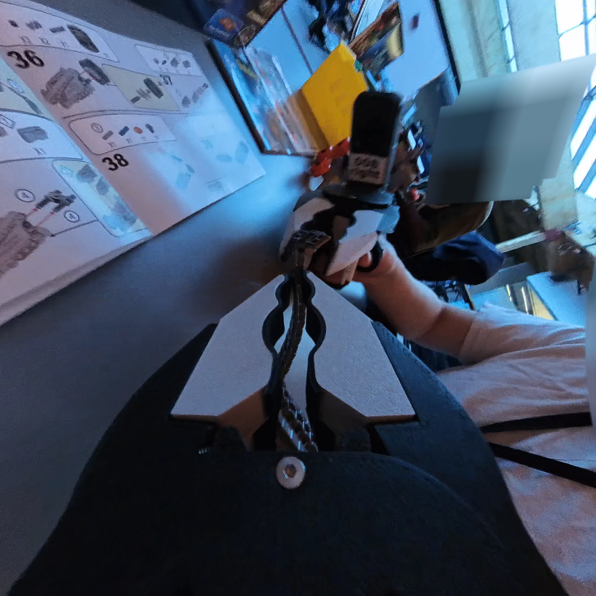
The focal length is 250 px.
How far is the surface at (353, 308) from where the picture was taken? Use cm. 10.4
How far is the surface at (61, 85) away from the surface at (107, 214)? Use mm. 79
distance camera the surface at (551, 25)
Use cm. 388.3
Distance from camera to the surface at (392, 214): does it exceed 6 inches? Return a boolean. true
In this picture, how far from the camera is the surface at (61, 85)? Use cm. 13.1
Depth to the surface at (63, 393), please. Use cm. 10.2
